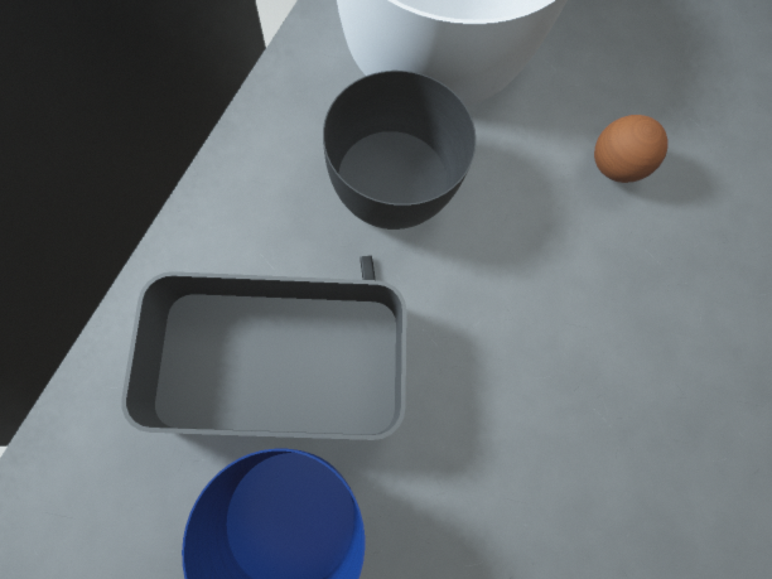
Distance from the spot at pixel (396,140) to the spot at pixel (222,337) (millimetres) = 276
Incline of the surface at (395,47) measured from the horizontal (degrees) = 88
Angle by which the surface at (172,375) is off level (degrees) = 0
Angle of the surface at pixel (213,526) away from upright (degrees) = 4
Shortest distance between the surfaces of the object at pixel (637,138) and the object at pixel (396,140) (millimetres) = 144
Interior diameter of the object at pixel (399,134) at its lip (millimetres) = 136
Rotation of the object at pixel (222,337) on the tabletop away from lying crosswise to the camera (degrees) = 1
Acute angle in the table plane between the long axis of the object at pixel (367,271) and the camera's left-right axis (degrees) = 82
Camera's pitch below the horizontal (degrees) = 73
